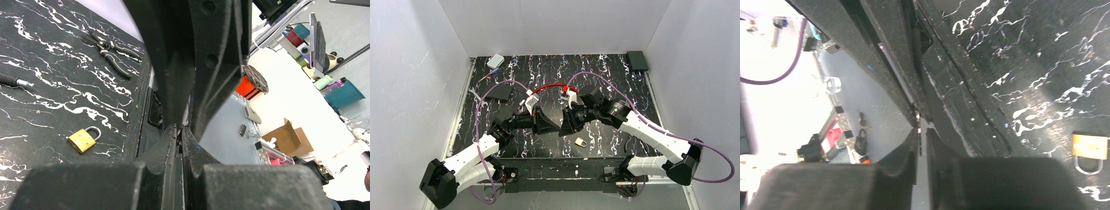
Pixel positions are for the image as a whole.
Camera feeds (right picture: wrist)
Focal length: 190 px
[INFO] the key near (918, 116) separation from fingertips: 3 cm
